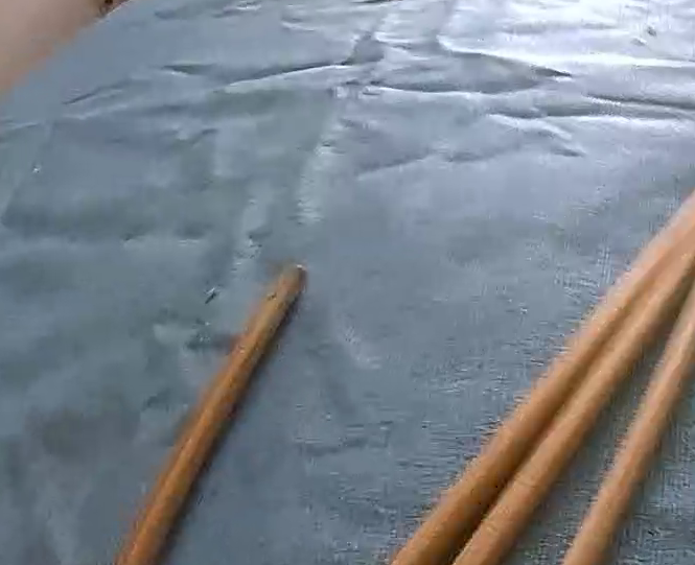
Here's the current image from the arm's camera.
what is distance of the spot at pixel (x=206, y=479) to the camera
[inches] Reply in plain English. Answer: The spot at pixel (x=206, y=479) sits 6.1 inches from the camera.
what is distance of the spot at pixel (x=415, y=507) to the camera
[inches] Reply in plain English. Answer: The spot at pixel (x=415, y=507) sits 5.4 inches from the camera.
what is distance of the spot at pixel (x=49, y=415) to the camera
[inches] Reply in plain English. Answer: The spot at pixel (x=49, y=415) sits 7.3 inches from the camera.
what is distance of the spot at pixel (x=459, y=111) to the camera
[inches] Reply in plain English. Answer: The spot at pixel (x=459, y=111) sits 9.9 inches from the camera.
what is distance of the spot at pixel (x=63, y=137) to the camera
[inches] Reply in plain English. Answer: The spot at pixel (x=63, y=137) sits 13.0 inches from the camera.
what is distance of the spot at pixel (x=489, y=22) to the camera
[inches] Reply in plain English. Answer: The spot at pixel (x=489, y=22) sits 12.5 inches from the camera.
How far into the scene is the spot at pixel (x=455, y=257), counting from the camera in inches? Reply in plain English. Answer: Relative to the camera, the spot at pixel (x=455, y=257) sits at a depth of 7.5 inches.
